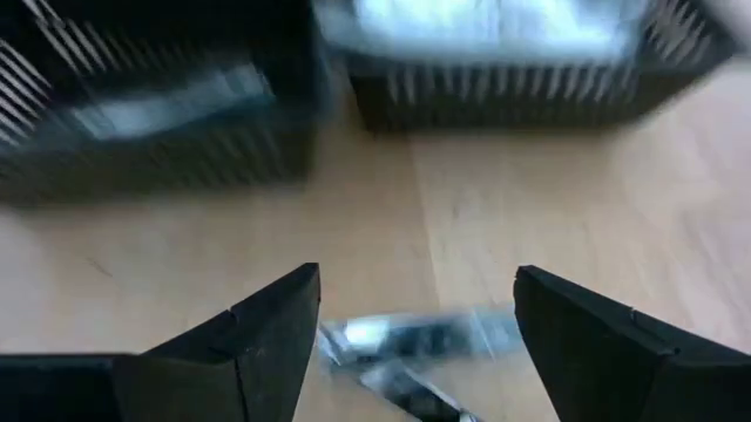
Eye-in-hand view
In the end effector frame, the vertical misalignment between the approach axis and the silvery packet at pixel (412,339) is 0.034 m down.
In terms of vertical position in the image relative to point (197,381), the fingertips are further up.
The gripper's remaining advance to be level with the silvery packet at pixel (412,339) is 0.015 m.
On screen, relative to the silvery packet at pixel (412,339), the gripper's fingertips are higher.
